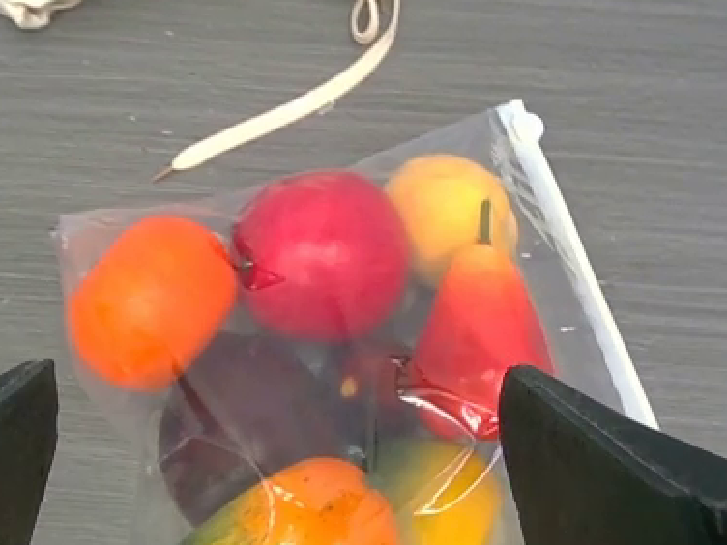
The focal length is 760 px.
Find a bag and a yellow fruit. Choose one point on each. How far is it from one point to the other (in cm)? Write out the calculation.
Bag: pixel (302, 339), depth ≈ 32.5 cm
Yellow fruit: pixel (439, 192), depth ≈ 33.4 cm
Difference in the image plane ≈ 8.8 cm
Depth difference = 33.4 - 32.5 = 0.9 cm
Distance = sqrt(difference in the image plane^2 + depth difference^2) = sqrt(8.8^2 + 0.9^2) = 8.8 cm
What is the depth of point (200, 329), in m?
0.306
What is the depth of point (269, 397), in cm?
30.9
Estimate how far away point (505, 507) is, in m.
0.353
